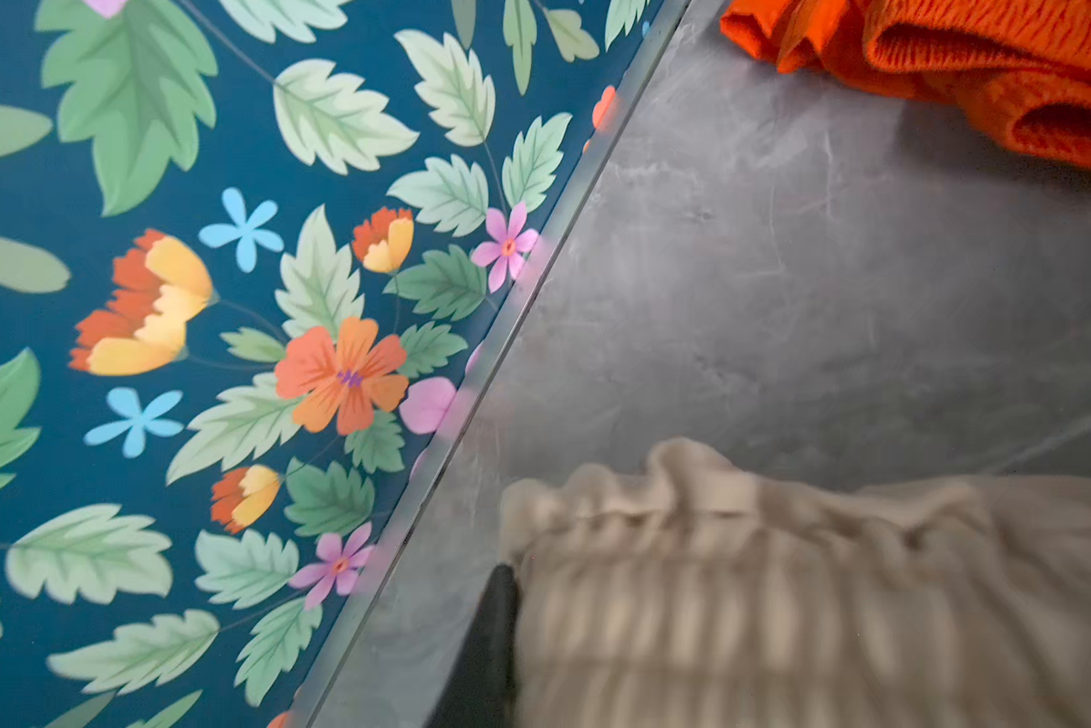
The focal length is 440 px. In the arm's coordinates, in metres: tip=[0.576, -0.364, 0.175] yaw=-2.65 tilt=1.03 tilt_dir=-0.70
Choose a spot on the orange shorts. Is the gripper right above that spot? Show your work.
Orange shorts: at (1046, 33)
Going straight down, the gripper lands at: (699, 577)
Gap right in the picture: about 0.172 m
Gap up in the picture: about 0.175 m
Picture right, in the arm's axes = (cos(yaw), sin(yaw)) = (cos(-2.65), sin(-2.65)) = (-0.882, -0.472)
Picture up, in the arm's axes = (-sin(yaw), cos(yaw)) = (0.472, -0.882)
Move = gap right * picture right + gap up * picture up = 0.172 * (-0.882, -0.472) + 0.175 * (0.472, -0.882) = (-0.069, -0.236) m
Target = tip + move = (0.576, -0.364) + (-0.069, -0.236) = (0.507, -0.600) m
Distance to move = sqrt((-0.069)^2 + (-0.236)^2) = 0.246 m
Lined up (within 0.02 m)? 0.246 >= 0.02, so no
